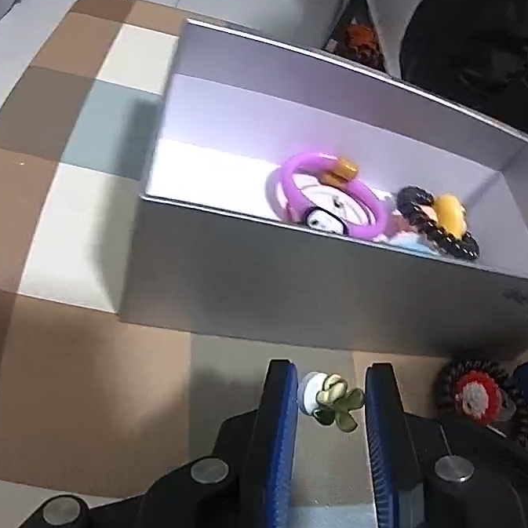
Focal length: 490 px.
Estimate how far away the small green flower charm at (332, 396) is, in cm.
13.2
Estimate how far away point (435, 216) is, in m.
0.227
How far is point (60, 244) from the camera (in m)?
0.155
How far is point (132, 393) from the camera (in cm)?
13.9
